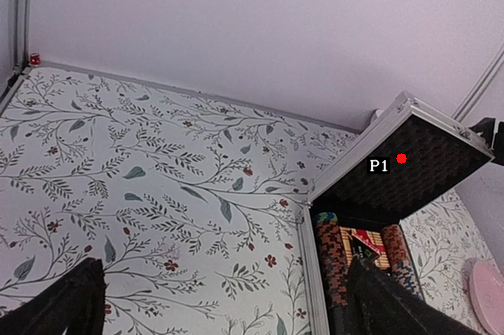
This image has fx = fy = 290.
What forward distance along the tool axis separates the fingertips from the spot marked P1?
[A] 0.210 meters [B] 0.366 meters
[A] 0.210 meters
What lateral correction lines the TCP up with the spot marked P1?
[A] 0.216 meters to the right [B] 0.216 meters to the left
[A] 0.216 meters to the right
